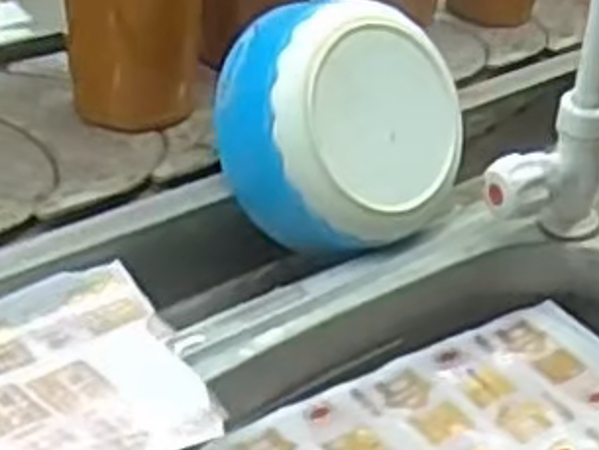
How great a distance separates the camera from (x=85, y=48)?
2.556ft

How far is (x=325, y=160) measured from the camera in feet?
2.263

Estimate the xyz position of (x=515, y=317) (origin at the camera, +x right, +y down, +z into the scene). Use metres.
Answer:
(0.141, 0.061, 0.771)

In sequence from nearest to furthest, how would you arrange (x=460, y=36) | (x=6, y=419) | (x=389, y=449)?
1. (x=6, y=419)
2. (x=389, y=449)
3. (x=460, y=36)

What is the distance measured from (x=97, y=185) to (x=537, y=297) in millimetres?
289

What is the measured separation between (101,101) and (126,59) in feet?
0.108

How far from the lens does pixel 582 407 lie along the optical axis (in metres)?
0.698

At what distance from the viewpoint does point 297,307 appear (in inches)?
27.19

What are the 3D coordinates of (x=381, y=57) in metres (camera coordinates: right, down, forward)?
(0.050, -0.100, 0.716)

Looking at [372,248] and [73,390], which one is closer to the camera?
[73,390]

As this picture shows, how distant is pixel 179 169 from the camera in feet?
2.486

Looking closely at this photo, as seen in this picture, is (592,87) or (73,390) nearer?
(73,390)

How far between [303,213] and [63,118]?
0.191 meters

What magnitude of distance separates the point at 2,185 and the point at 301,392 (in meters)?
0.214

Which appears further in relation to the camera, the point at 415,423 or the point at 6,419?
the point at 415,423

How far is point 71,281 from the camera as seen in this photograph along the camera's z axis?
2.184 ft

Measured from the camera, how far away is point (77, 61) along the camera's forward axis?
786 mm

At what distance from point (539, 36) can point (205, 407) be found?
50.1 centimetres

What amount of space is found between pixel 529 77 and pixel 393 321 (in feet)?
0.916

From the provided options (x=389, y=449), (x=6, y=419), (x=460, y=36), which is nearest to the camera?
(x=6, y=419)

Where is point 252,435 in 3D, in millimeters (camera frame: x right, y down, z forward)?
(-24, 114, 659)

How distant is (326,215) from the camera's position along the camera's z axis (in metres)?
0.699

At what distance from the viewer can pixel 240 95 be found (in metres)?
0.704
